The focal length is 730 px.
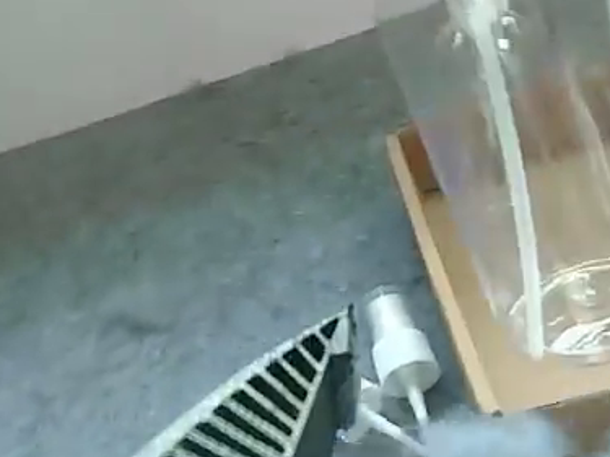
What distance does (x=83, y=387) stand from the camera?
1.075ft

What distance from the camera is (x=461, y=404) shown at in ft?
0.874

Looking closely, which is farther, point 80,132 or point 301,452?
point 80,132

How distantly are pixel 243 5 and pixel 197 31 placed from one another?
0.032 metres

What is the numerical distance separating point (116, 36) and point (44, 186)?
3.83 inches

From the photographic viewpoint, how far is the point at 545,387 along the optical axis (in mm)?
259

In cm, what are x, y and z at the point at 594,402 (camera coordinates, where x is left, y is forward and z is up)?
(-8.6, 21.3, -5.2)

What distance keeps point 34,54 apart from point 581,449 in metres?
0.372

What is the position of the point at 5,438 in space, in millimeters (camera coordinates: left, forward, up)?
(124, 321, -87)

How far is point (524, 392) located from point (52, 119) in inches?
13.53

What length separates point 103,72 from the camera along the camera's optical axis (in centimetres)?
46.0

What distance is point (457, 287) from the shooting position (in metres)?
0.300

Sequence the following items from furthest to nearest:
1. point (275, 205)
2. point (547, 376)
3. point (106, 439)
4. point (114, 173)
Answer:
point (114, 173) > point (275, 205) > point (106, 439) > point (547, 376)

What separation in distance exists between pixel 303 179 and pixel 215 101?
106mm

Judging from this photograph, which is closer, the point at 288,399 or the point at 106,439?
the point at 288,399

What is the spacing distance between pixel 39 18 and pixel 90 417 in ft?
0.786

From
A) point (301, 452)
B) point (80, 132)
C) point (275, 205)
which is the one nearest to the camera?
point (301, 452)

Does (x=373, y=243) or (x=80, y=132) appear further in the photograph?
(x=80, y=132)

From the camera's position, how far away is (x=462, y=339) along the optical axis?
0.236 m

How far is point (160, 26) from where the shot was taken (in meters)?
0.448

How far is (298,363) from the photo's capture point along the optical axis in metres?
0.123

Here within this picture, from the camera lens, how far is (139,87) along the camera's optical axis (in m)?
0.469

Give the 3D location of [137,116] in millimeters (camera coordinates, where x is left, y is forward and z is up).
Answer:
(104, 470, 70)
